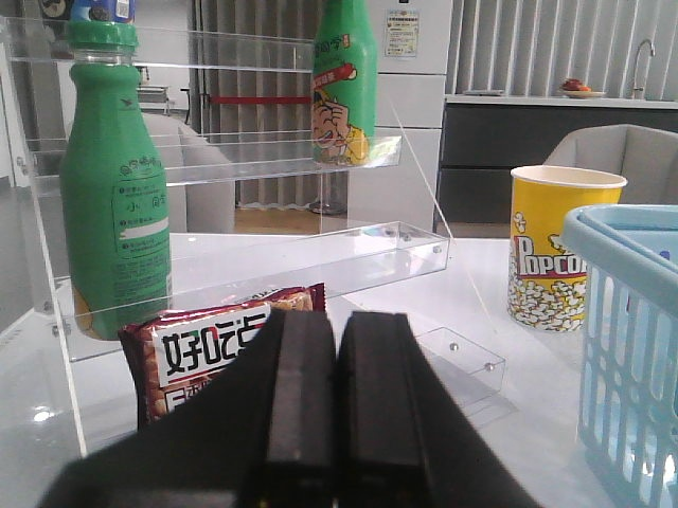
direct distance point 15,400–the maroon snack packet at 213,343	0.24 m
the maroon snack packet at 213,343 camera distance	0.34 m
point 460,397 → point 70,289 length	0.34 m
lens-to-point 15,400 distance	0.45 m
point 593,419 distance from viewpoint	0.38 m
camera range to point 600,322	0.36 m
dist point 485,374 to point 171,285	0.32 m
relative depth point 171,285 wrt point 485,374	-0.14 m
